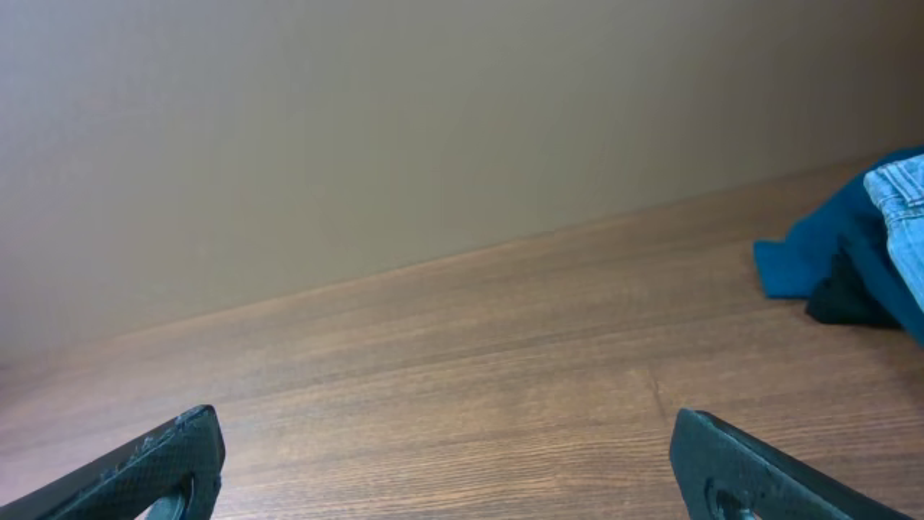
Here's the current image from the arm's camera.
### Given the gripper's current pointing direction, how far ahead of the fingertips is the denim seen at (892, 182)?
About 27.0cm, forward only.

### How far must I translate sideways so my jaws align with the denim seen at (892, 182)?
Probably 32.4cm right.

